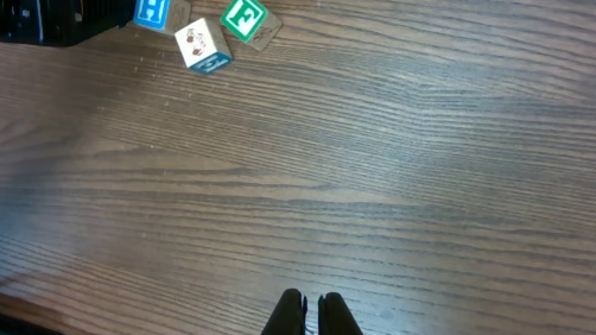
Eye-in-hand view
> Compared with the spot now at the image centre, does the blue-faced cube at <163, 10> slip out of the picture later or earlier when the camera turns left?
later
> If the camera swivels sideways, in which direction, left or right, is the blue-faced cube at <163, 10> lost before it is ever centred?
right
